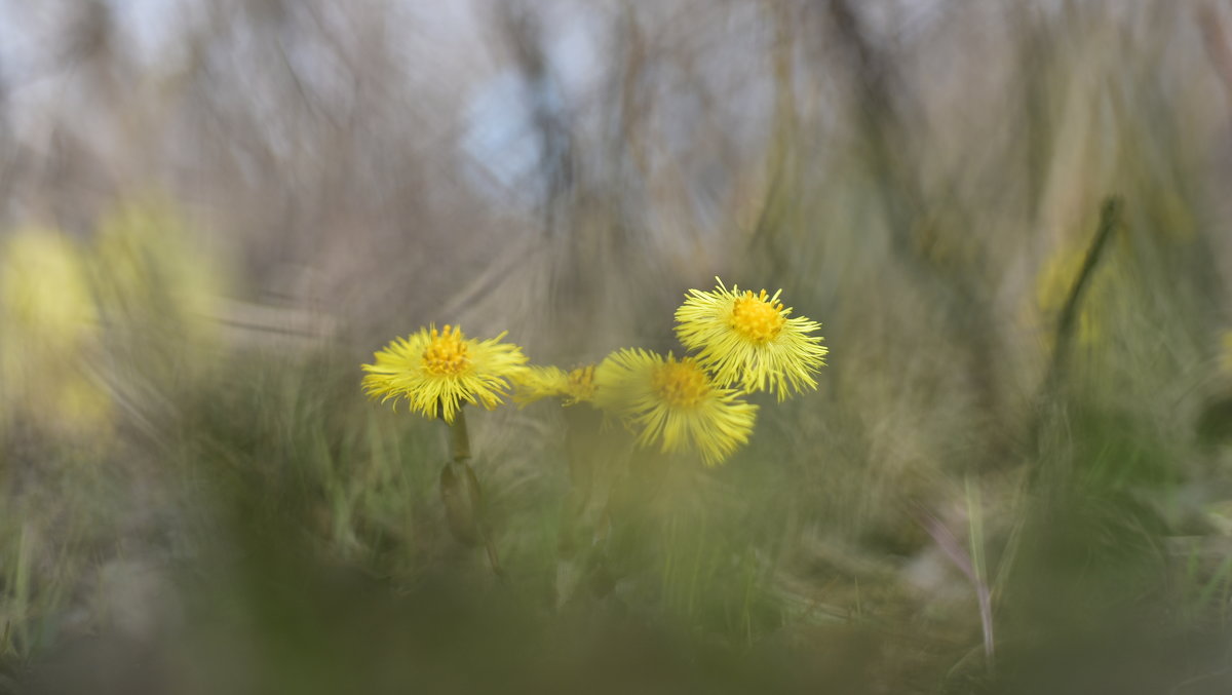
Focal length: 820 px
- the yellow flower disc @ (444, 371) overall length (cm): 2.7
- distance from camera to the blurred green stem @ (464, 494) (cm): 13.7
